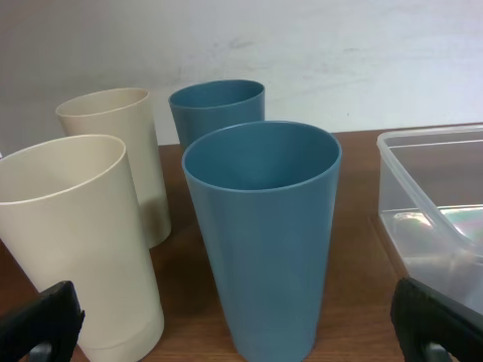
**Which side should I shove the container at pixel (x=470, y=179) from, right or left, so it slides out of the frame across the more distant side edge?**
Right.

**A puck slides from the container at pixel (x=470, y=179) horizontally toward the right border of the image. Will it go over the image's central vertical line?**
No.

